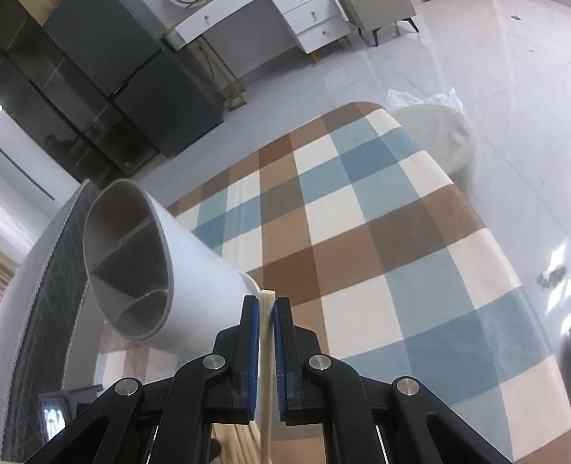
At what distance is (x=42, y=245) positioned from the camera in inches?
37.02

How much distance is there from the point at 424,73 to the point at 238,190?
1.065 metres

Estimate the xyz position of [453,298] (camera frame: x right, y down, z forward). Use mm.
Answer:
(135, 53, 196)

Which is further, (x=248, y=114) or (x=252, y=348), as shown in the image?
(x=248, y=114)

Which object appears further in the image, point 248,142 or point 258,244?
point 248,142

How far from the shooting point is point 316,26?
1.415m

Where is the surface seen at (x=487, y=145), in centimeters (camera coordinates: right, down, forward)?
(58.2, -24.4, 63.8)

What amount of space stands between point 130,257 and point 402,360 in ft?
0.787

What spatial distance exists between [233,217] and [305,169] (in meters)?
0.125

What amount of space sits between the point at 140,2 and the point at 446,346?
7.527 ft

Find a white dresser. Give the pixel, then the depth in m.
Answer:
(282, 3), 1.278 m

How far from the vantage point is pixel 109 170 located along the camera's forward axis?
6.270 feet

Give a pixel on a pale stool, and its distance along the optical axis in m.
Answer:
[444,137], 0.504 m

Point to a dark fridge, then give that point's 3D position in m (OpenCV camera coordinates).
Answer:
(112, 35), at (-0.993, -1.161, 1.141)

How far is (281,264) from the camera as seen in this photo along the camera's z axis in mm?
312

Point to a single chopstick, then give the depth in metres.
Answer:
(267, 372), 0.116 metres

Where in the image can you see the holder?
(167, 280)

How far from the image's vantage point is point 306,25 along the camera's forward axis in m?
1.402

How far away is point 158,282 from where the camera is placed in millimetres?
245

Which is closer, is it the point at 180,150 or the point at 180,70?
the point at 180,70

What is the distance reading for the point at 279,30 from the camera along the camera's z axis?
1.784m

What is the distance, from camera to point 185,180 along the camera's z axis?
1492mm
